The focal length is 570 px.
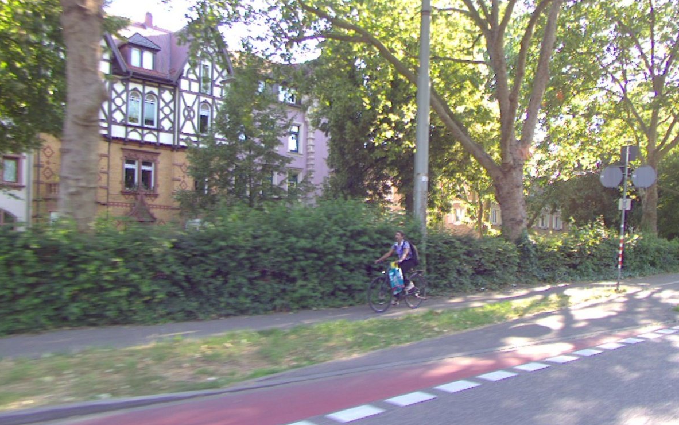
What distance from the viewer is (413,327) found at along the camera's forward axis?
9.18 metres

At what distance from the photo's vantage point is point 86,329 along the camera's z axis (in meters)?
8.16

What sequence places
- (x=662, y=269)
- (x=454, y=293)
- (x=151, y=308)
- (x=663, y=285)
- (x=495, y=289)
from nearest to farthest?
(x=151, y=308) → (x=454, y=293) → (x=495, y=289) → (x=663, y=285) → (x=662, y=269)

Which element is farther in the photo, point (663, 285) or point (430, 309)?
point (663, 285)

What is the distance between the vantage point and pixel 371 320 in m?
9.69

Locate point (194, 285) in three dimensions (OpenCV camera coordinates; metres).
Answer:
(-2.57, 1.23, 9.91)

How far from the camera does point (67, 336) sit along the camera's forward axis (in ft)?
24.8

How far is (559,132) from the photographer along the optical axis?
34666mm

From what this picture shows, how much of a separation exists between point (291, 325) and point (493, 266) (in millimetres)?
8909

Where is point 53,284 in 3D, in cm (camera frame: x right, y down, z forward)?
(-419, 101, 815)

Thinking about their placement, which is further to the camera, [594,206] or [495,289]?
[594,206]

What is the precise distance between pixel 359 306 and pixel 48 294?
5840 mm

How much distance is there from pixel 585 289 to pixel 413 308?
584 centimetres

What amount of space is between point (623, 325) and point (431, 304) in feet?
11.7

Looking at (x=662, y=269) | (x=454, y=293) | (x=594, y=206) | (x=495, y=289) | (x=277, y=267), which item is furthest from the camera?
(x=594, y=206)

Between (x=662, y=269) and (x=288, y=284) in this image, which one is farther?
(x=662, y=269)

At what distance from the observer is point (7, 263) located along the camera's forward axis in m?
8.06

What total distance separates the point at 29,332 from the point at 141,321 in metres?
1.61

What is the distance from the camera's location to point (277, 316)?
985cm

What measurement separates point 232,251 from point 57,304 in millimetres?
3050

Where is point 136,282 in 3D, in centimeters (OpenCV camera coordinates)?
(-325, 109, 897)

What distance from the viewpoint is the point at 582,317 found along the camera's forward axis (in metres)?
10.8

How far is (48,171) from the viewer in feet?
100
